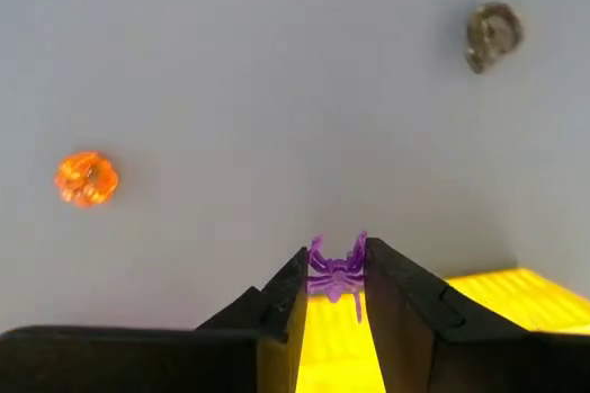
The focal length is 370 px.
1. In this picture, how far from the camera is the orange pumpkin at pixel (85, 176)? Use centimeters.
Roughly 15.5 centimeters.
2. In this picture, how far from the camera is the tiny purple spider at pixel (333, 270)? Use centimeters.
Roughly 10.5 centimeters.
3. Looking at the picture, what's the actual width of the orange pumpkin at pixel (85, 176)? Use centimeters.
Roughly 2.6 centimeters.
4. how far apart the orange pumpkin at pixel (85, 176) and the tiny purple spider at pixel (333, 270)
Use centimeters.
Estimated: 11.6 centimeters.
